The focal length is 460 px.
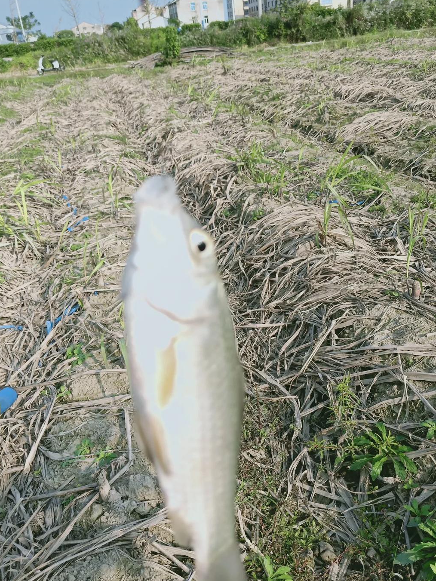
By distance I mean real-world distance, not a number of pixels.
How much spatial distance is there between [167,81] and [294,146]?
12.4 m

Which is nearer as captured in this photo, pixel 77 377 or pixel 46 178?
pixel 77 377

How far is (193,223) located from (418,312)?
2.61 meters

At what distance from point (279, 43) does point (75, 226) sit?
29045 mm

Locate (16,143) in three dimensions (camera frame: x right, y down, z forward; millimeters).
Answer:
(-3642, -2648, 8587)

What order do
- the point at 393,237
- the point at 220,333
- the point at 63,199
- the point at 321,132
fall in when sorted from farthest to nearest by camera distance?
1. the point at 321,132
2. the point at 63,199
3. the point at 393,237
4. the point at 220,333

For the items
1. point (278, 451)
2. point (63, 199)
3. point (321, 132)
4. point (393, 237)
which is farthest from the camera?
point (321, 132)

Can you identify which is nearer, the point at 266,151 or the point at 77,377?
the point at 77,377

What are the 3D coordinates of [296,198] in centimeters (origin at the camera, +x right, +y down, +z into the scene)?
(75, -88, 445)

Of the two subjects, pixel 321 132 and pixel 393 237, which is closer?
pixel 393 237

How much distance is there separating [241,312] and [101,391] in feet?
3.67

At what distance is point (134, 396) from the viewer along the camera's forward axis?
0.53 metres

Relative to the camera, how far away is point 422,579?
1.84m

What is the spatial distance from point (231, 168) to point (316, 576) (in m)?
4.19

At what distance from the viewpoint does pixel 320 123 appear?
820cm

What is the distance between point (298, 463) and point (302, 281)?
4.11 ft

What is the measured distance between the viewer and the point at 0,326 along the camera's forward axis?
134 inches

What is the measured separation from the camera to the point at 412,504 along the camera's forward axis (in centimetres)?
202

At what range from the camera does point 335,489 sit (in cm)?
225

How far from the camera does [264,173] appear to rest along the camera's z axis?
4.79 metres

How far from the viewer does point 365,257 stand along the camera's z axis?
3300 mm

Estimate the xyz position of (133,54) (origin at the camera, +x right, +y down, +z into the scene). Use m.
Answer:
(-5.32, -14.90, 29.97)

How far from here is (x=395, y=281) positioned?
10.1ft
